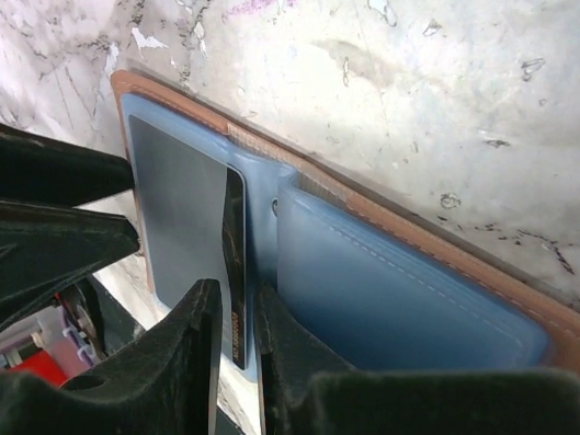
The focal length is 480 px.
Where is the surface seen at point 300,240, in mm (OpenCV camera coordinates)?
(2, 6, 117)

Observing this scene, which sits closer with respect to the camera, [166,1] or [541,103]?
[541,103]

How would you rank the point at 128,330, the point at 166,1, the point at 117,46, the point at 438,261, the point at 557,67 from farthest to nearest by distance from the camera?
the point at 128,330 → the point at 117,46 → the point at 166,1 → the point at 438,261 → the point at 557,67

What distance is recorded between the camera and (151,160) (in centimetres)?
15.7

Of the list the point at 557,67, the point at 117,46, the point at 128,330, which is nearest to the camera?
the point at 557,67

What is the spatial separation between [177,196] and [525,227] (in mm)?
105

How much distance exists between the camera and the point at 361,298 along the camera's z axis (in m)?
0.109

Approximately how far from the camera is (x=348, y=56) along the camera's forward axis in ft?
0.310

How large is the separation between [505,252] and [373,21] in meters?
0.047

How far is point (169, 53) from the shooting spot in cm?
14.0

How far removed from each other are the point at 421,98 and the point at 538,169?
0.075 feet

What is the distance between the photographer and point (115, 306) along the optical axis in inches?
12.37

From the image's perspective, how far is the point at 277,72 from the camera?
0.362ft

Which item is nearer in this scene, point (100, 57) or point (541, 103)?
point (541, 103)

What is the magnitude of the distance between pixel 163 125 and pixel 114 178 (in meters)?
0.039

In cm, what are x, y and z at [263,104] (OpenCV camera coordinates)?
(-0.7, -2.8, 11.9)

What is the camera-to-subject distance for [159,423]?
0.057 m

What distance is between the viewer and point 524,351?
0.277 ft

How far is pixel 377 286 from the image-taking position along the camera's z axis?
10.4 centimetres

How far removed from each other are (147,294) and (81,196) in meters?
0.093

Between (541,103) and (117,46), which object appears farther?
(117,46)

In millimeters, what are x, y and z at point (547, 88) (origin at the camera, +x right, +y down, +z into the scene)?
(37, -19, 71)

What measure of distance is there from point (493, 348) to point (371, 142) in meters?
0.045
